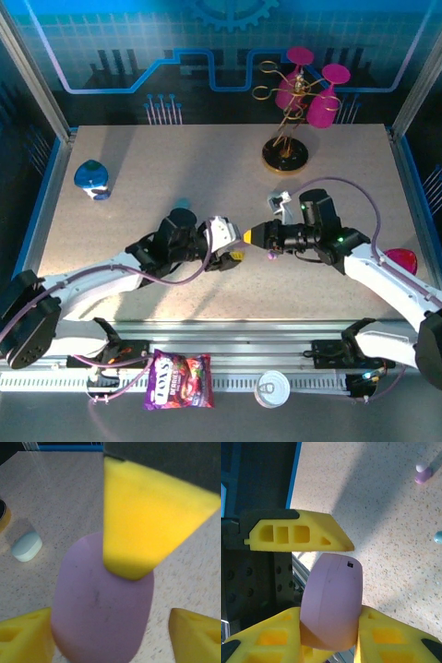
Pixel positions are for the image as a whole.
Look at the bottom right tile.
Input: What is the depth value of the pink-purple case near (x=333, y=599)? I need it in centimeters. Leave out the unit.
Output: 7.7
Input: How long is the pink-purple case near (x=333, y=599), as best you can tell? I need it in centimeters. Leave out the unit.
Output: 4.3
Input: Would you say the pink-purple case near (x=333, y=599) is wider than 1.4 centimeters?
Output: yes
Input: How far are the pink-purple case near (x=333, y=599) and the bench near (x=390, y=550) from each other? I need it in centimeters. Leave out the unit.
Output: 22.9
